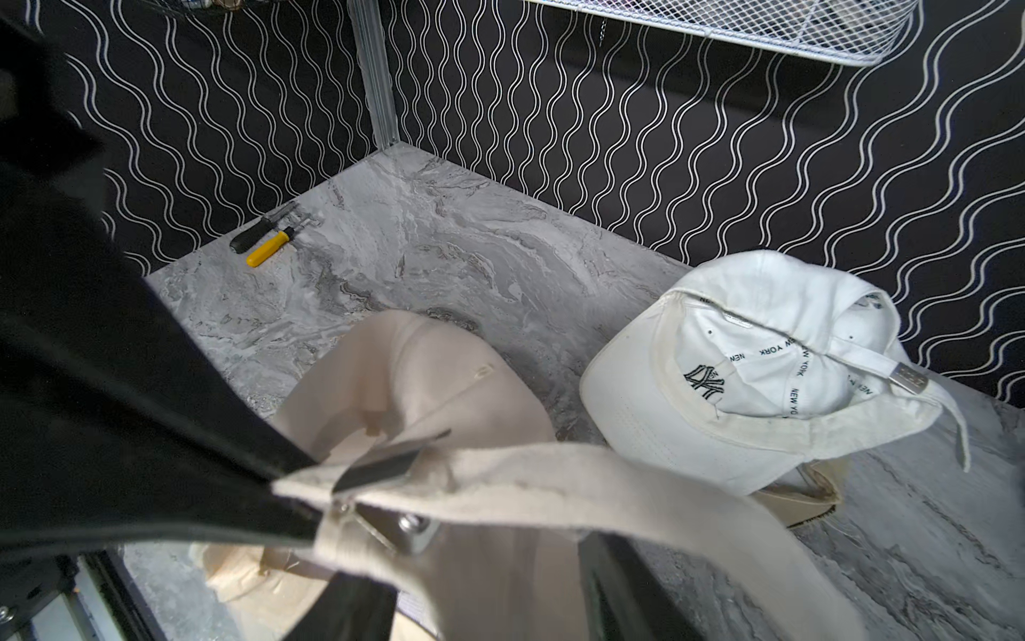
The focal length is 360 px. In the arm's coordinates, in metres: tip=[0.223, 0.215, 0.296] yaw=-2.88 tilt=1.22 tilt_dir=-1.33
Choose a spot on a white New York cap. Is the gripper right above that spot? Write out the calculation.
White New York cap: at (756, 377)
Where the gripper would land: (480, 627)
Offset right in the picture ≈ 0.260 m
Offset up in the picture ≈ 0.173 m
Picture right, in the arm's axes = (cos(yaw), sin(yaw)) = (cos(-2.88), sin(-2.88)) = (-0.966, -0.259)
Picture up, in the arm's axes = (-sin(yaw), cos(yaw)) = (0.259, -0.966)
Move = offset right · picture right + offset up · picture up = 0.260 · (-0.966, -0.259) + 0.173 · (0.259, -0.966) = (-0.206, -0.234) m
Goal = tip + move = (0.223, 0.215) + (-0.206, -0.234) = (0.017, -0.019) m
Distance to move = √((-0.206)² + (-0.234)²) = 0.312 m
Lined up (within 0.02 m)? 0.312 ≥ 0.02, so no
